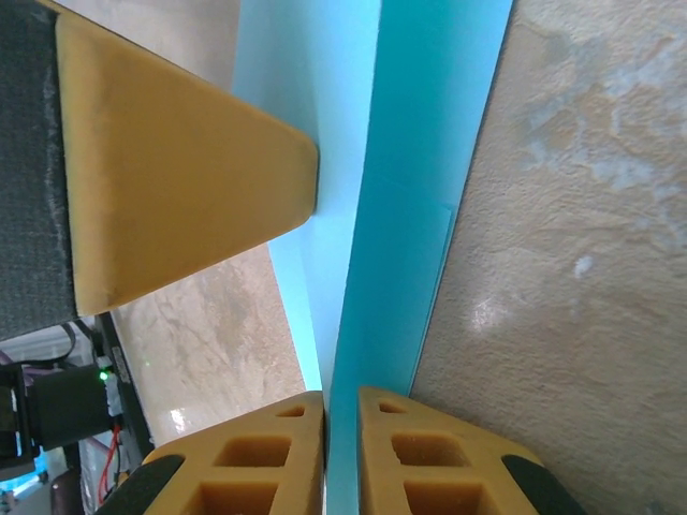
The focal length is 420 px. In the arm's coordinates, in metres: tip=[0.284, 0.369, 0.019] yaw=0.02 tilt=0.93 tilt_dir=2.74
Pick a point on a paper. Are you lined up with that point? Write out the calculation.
Paper: at (413, 161)
Going straight down, the gripper lands at: (344, 407)
Gap right in the image ≈ 0.017 m
Gap up in the image ≈ 0.053 m
Image right, in the arm's axes = (cos(yaw), sin(yaw)) = (cos(0.02), sin(0.02)) = (1.000, 0.020)
Image up, in the arm's axes = (-sin(yaw), cos(yaw)) = (-0.020, 1.000)
Move = gap right × image right + gap up × image up = 0.017 × (1.000, 0.020) + 0.053 × (-0.020, 1.000) = (0.016, 0.053) m
Goal = tip + move = (0.284, 0.369) + (0.016, 0.053) = (0.300, 0.422) m
Distance to move = √(0.016² + 0.053²) = 0.055 m
Lined up (within 0.02 m)? 0.055 ≥ 0.02, so no
